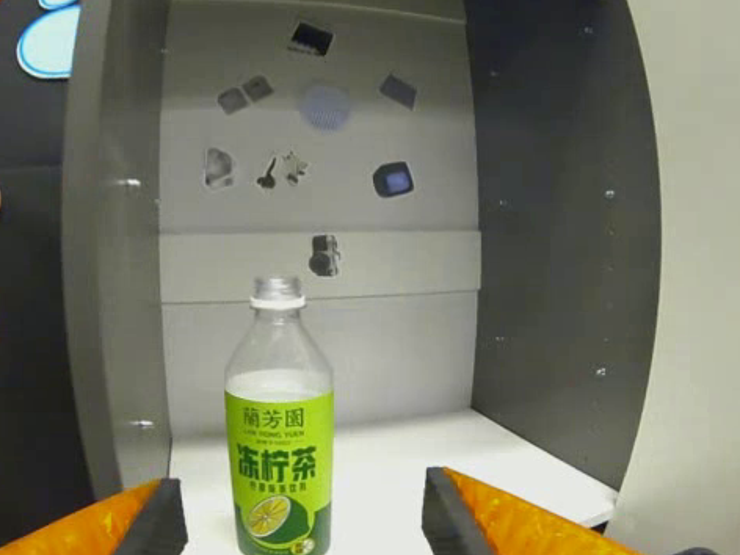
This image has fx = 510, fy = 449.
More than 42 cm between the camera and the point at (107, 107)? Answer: no
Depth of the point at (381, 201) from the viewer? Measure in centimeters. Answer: It's 55.4 cm away.
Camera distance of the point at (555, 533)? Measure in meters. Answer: Around 0.107 m.
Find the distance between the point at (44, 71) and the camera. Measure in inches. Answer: It's roughly 21.4 in from the lens.
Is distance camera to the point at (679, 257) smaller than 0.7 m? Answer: yes
